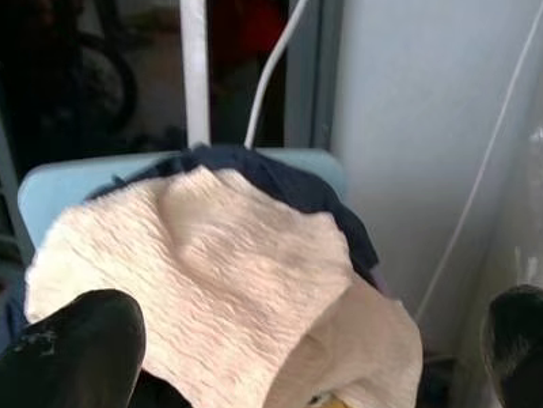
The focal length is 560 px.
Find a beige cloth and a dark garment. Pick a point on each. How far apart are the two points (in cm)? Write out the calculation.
Beige cloth: pixel (265, 323), depth ≈ 32.4 cm
Dark garment: pixel (292, 187), depth ≈ 43.8 cm
Offset across the image ≈ 10.1 cm
Depth offset = 43.8 - 32.4 = 11.4 cm
Distance = √(offset across the image² + depth offset²) = √(10.1² + 11.4²) = 15.2 cm
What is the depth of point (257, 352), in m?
0.316
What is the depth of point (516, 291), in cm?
10.0
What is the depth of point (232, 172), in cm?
41.4
